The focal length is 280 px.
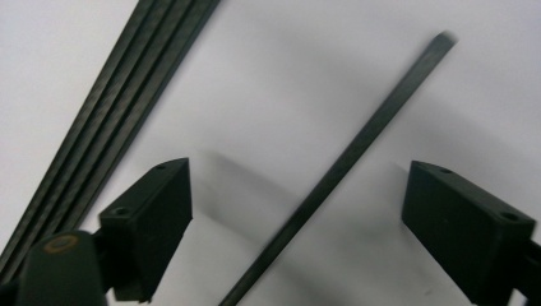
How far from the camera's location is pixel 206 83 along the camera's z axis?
106 millimetres

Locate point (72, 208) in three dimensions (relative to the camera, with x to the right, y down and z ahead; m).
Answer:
(-0.083, 0.023, 0.115)

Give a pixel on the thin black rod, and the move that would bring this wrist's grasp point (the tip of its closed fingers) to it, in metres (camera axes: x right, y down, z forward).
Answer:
(356,149), offset (0.023, -0.008, -0.010)

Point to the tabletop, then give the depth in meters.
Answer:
(268, 82), 0.104 meters

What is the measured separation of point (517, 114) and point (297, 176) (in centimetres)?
8.0

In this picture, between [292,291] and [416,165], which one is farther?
[292,291]

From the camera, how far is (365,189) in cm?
10.4

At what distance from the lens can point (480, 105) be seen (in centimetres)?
9.8

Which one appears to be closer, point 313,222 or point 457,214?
point 457,214

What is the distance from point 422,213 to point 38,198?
14.6 cm

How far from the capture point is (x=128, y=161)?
0.112 m

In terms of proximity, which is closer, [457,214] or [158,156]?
[457,214]

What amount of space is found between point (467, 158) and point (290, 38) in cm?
7.8

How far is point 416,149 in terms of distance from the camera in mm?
101

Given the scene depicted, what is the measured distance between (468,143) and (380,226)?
0.043 metres

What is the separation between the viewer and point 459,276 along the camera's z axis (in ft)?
0.221

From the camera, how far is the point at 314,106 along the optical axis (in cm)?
10.3

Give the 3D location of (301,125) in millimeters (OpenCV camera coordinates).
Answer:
(12, -10, 104)

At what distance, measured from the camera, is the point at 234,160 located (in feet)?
0.354
